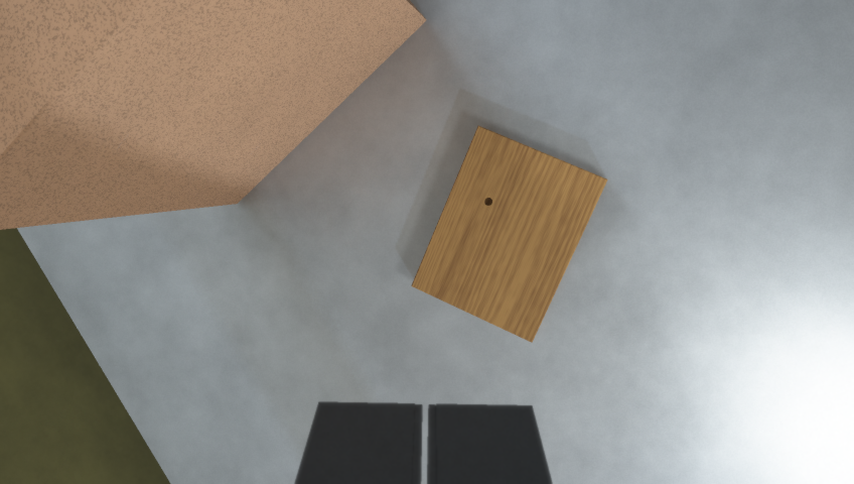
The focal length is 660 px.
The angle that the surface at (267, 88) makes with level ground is 90°.
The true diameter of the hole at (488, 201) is 0.5cm.
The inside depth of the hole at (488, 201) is 0.4cm.
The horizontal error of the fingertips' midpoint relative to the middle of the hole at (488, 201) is 3.4cm.
